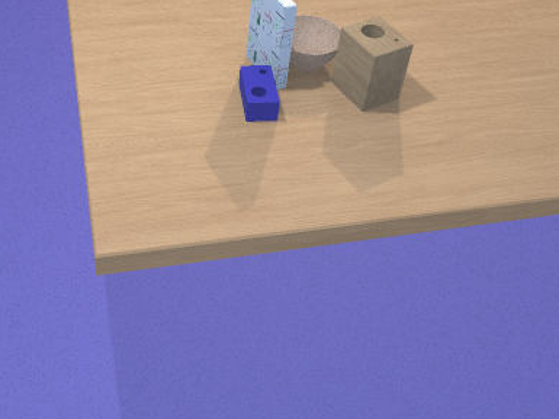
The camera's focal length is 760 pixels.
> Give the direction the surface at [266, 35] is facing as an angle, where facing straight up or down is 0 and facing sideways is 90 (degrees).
90 degrees.
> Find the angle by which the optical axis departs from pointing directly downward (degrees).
43 degrees.
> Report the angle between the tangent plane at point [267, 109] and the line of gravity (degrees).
2 degrees.
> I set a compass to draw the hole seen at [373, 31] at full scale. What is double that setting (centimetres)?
3 centimetres.
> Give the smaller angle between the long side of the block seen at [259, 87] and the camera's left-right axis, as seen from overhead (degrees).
81 degrees.
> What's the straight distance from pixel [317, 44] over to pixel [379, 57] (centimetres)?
13 centimetres.
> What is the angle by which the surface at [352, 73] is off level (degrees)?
90 degrees.
